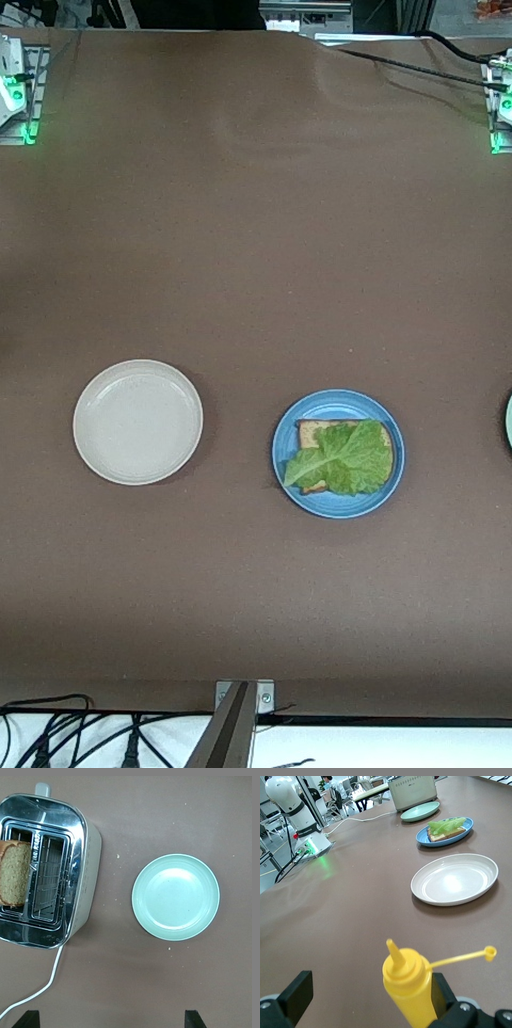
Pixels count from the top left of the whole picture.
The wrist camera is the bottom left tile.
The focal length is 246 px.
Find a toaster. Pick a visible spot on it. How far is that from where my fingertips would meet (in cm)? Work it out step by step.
Where the fingertips would meet: at (113, 1014), depth ≈ 16.4 cm
Toaster: at (82, 862), depth ≈ 39.9 cm
Ahead = object depth - fingertip depth = 39.9 - 16.4 = 23.5 cm
Right of the fingertips ≈ -6.5 cm
Down from the fingertips ≈ -15.9 cm
Total distance = sqrt(ahead^2 + right^2 + down^2) = sqrt(23.5^2 + (-6.5)^2 + (-15.9)^2) = 29.1 cm
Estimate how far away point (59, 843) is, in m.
0.428
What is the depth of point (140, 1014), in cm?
64.6
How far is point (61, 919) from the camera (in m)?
0.415
